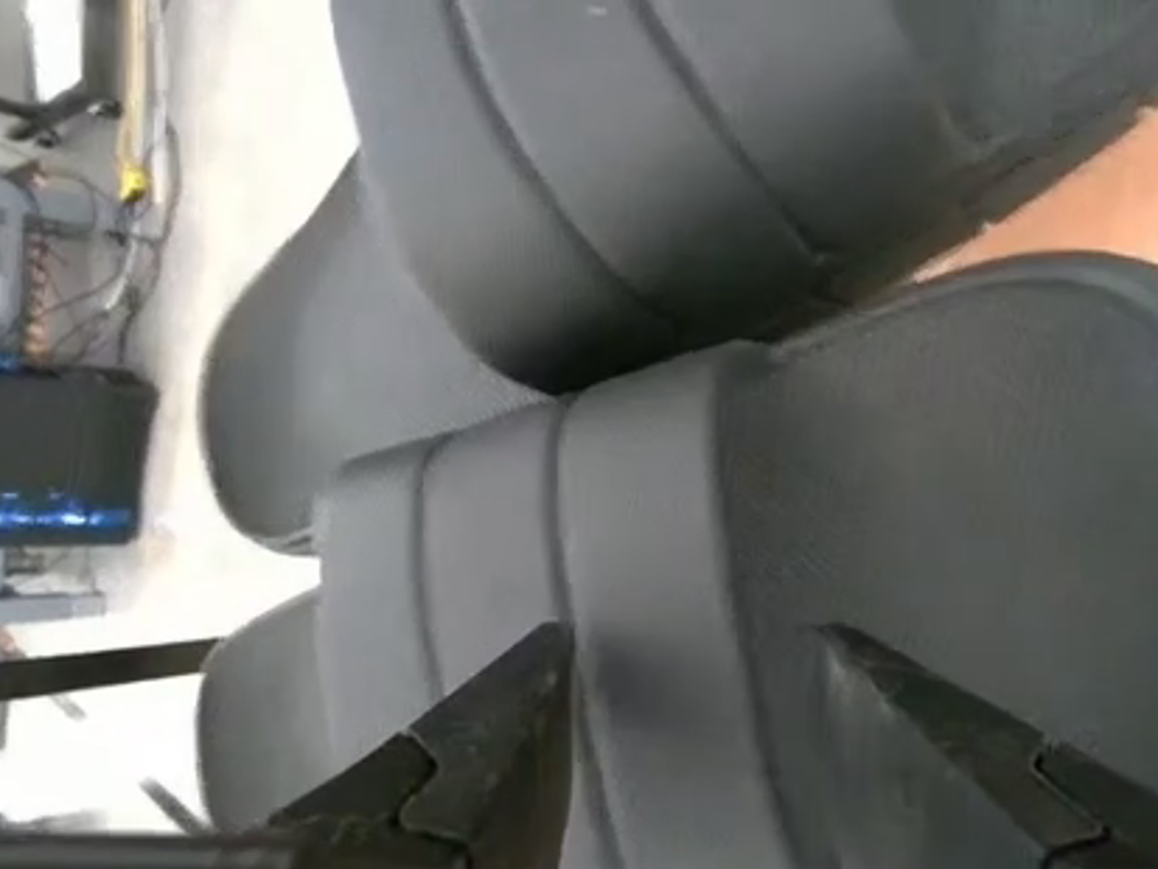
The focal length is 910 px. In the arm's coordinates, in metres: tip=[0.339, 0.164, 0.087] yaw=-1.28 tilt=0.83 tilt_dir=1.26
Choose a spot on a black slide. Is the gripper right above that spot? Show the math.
Black slide: at (884, 534)
Where the gripper would land: (697, 671)
Error right in the picture ≈ 0.017 m
Error up in the picture ≈ 0.017 m
Picture right, in the arm's axes = (cos(yaw), sin(yaw)) = (cos(-1.28), sin(-1.28)) = (0.287, -0.958)
Picture up, in the arm's axes = (-sin(yaw), cos(yaw)) = (0.958, 0.287)
Move = error right × picture right + error up × picture up = 0.017 × (0.287, -0.958) + 0.017 × (0.958, 0.287) = (0.021, -0.011) m
Goal = tip + move = (0.339, 0.164) + (0.021, -0.011) = (0.360, 0.153) m
Length of the move = √(0.021² + (-0.011)²) = 0.024 m
Lined up (within 0.02 m)? 0.024 ≥ 0.02, so no
